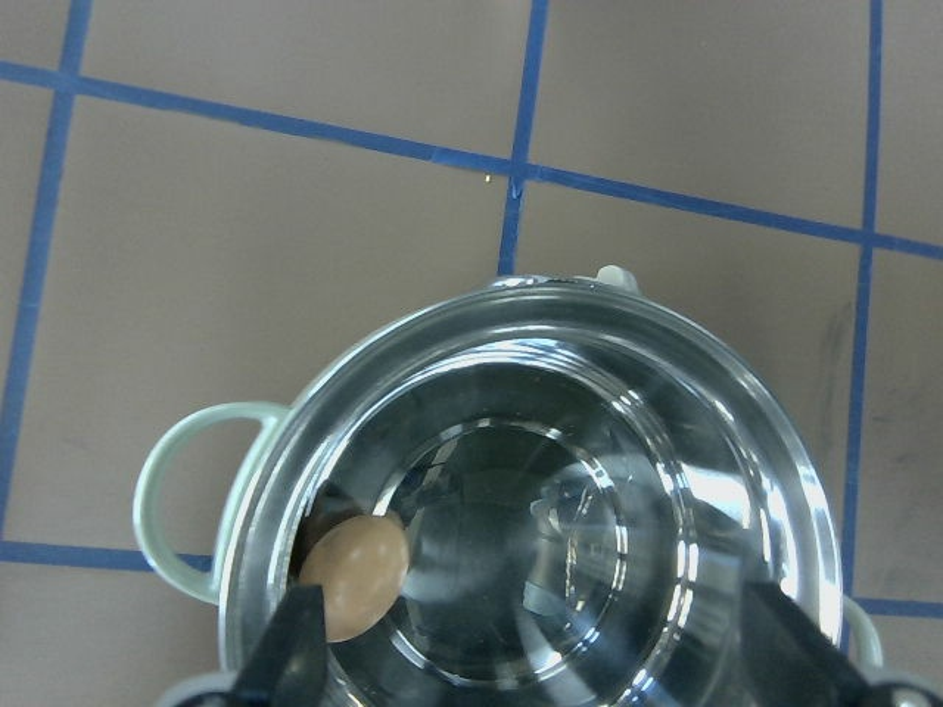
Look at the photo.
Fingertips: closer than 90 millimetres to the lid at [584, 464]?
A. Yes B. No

B

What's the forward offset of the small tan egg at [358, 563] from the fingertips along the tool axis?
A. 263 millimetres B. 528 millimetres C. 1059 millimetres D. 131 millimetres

D

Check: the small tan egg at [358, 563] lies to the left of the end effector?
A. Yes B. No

A

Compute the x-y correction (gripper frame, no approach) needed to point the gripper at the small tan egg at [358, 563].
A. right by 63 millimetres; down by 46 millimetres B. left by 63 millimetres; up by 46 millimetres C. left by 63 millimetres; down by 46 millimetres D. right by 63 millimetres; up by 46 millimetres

C

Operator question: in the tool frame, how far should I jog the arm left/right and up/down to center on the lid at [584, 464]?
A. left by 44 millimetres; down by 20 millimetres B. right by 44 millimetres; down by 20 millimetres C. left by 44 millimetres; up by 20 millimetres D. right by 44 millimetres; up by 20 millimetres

B

